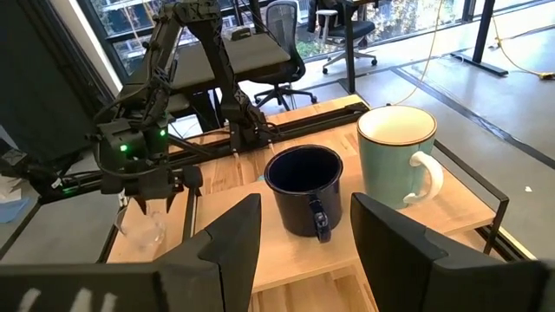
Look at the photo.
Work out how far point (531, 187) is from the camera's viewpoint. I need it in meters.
1.69 metres

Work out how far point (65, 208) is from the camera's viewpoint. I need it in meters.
2.29 metres

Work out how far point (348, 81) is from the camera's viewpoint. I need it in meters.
3.23 metres

